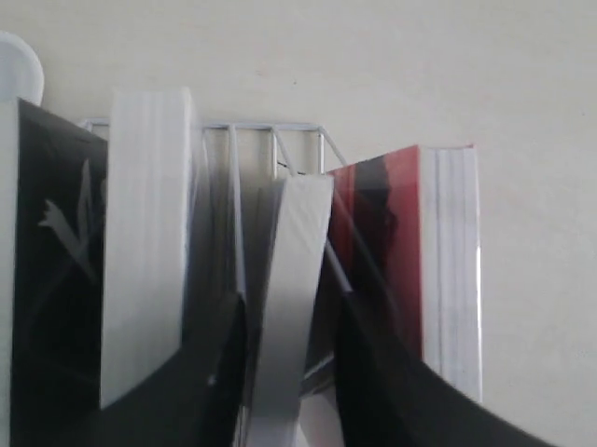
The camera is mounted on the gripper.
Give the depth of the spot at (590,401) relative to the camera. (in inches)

14.3 inches

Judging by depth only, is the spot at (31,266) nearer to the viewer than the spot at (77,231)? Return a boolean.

True

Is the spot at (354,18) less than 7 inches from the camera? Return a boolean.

False

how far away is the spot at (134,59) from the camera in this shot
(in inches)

12.3 inches

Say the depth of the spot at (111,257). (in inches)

4.2 inches

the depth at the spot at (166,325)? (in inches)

4.2 inches

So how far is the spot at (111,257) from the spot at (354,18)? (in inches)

11.3 inches

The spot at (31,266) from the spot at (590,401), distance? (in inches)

16.2 inches

